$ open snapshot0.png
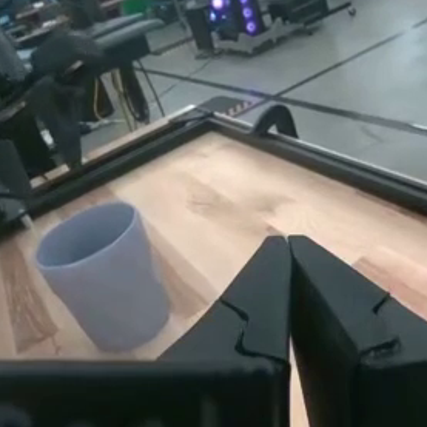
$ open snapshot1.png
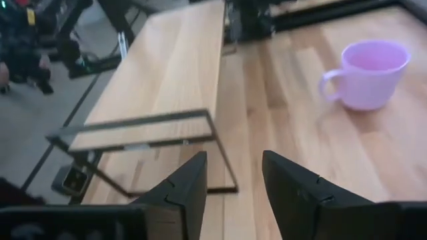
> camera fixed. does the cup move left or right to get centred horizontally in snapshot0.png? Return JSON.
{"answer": "right"}
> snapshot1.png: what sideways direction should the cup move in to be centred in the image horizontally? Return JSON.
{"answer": "left"}
